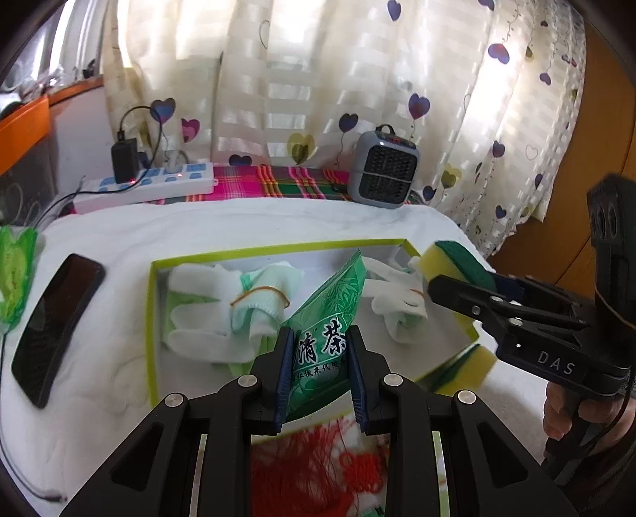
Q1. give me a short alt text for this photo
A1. A gripper holds a green foil packet above an open box on a white-covered table.

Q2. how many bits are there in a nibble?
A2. four bits

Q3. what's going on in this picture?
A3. a black gripper is holding a green foil packet over a shallow box with white gloves in it, on a white-covered table by a curtained window, while a hand works a second gripper on the right.

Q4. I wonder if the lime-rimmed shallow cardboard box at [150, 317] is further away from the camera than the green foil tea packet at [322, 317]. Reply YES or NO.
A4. YES

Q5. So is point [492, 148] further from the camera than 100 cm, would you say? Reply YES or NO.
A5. NO

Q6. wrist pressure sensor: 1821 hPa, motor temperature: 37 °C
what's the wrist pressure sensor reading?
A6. 1821 hPa

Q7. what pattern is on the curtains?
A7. They're pale with hearts in colours like purple and yellow-green.

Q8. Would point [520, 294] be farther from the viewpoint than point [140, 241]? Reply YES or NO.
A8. NO

